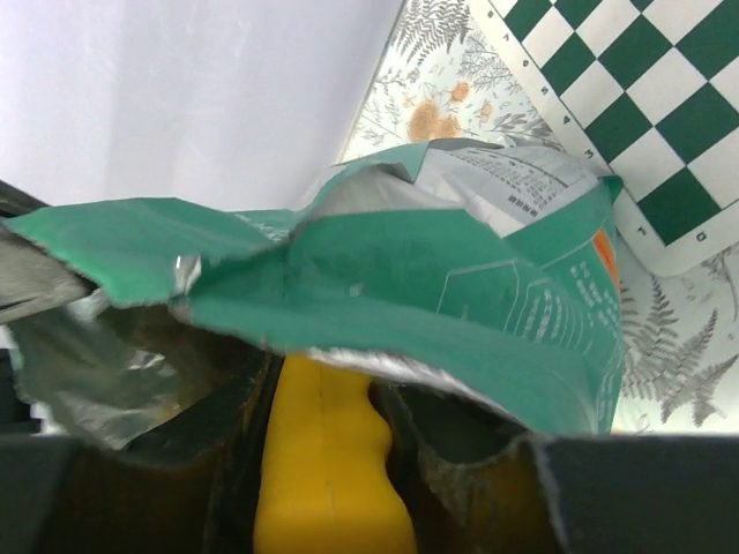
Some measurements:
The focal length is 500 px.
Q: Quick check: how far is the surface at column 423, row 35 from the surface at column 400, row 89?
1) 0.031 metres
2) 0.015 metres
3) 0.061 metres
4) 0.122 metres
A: 3
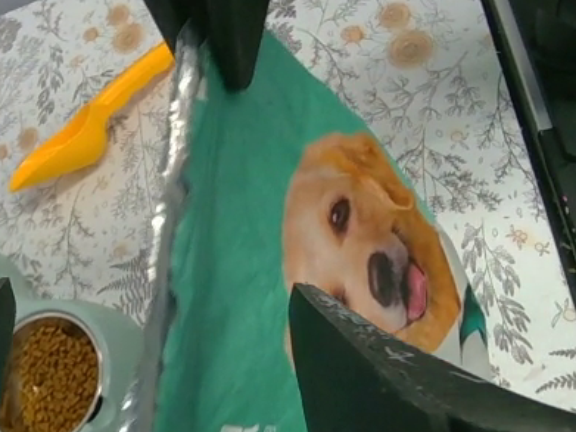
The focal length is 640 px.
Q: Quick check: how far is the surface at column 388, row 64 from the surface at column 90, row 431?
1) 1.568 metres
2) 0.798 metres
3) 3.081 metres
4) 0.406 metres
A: 4
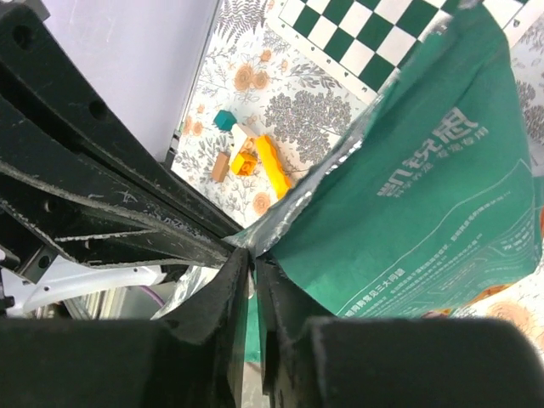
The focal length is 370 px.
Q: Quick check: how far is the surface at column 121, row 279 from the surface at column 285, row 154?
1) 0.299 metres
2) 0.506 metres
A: 1
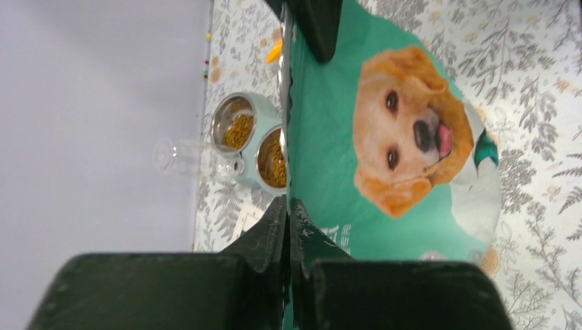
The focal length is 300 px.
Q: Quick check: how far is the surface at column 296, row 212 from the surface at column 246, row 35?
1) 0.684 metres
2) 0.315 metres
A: 1
